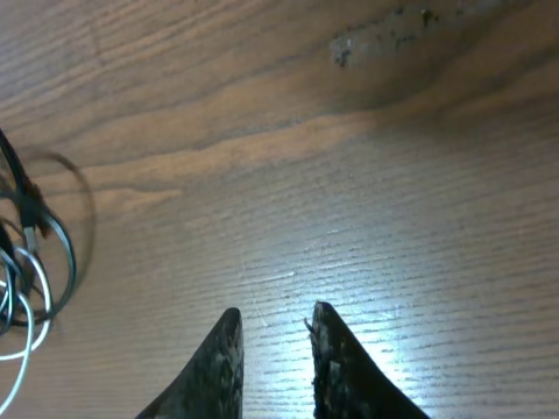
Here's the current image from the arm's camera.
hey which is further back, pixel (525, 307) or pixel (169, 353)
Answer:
Pixel (169, 353)
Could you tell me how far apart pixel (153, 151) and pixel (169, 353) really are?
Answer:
Around 12.3 cm
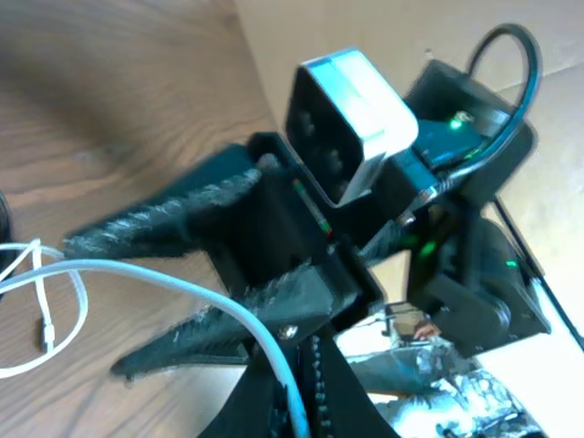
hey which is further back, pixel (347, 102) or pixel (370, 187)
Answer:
Pixel (370, 187)
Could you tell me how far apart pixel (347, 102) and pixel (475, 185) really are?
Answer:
Around 12.1 cm
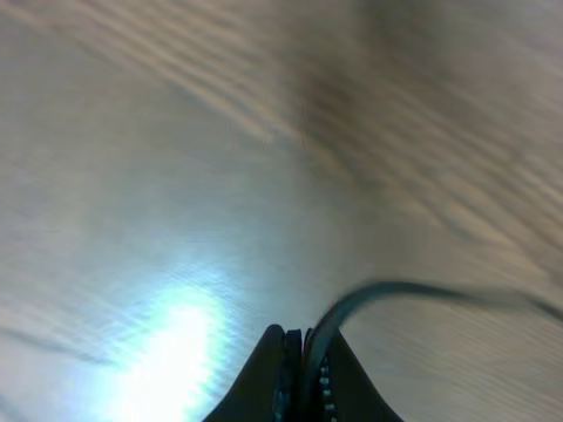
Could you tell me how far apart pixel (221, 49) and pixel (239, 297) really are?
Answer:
Around 16.8 cm
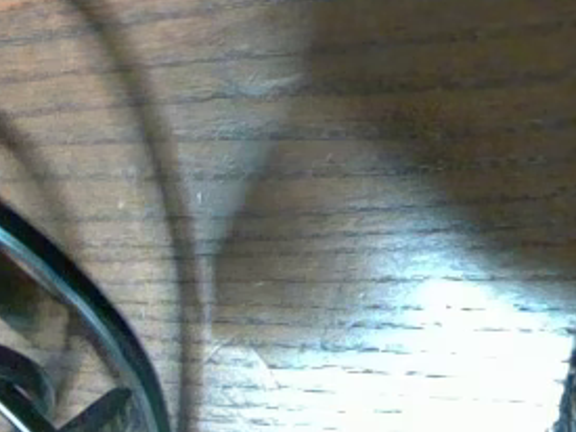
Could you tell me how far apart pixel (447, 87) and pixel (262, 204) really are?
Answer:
Around 3.2 cm
